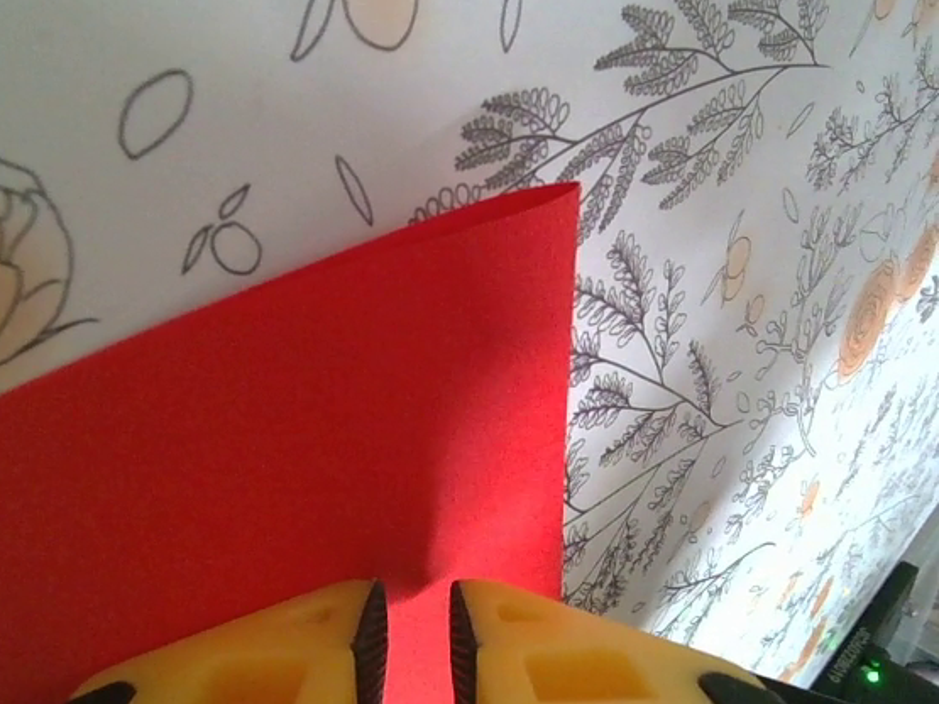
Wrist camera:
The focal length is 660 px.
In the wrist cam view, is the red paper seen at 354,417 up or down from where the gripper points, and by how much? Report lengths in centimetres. Up: 3.4 centimetres.
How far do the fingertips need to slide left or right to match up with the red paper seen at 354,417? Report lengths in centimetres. Left: 0.7 centimetres.
